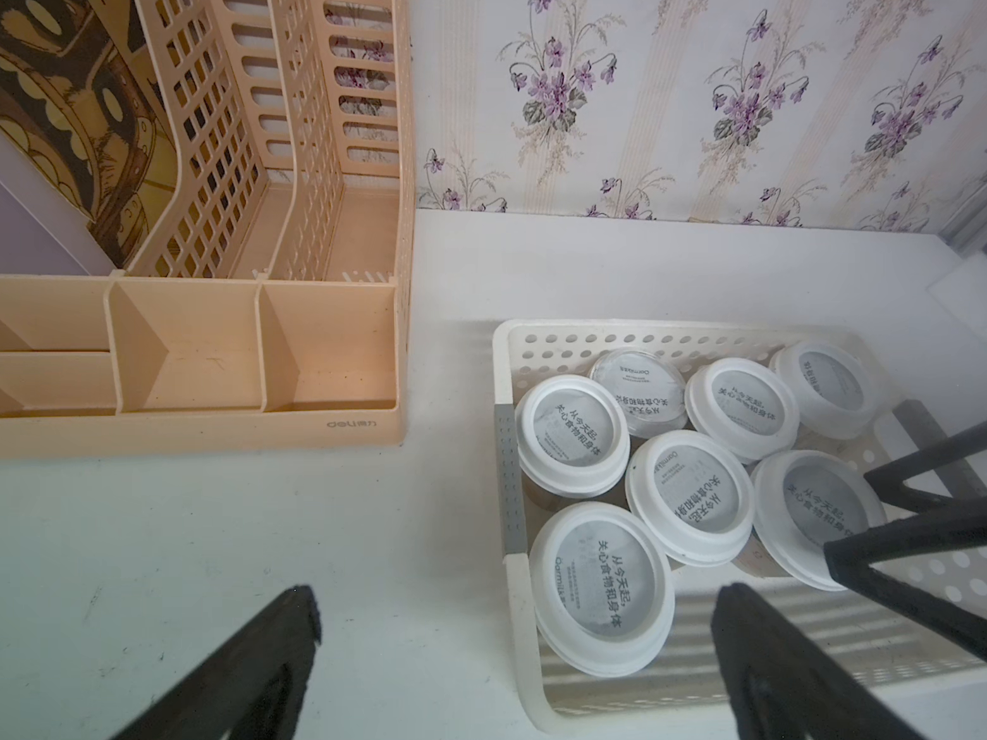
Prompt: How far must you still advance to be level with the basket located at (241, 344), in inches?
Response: 8.2

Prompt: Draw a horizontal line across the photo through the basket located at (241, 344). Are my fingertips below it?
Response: yes

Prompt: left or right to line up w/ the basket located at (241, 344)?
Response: left

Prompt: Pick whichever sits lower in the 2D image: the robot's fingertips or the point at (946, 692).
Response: the point at (946, 692)

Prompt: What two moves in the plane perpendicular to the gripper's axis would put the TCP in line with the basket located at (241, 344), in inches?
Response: 7.6 to the left; 1.4 down

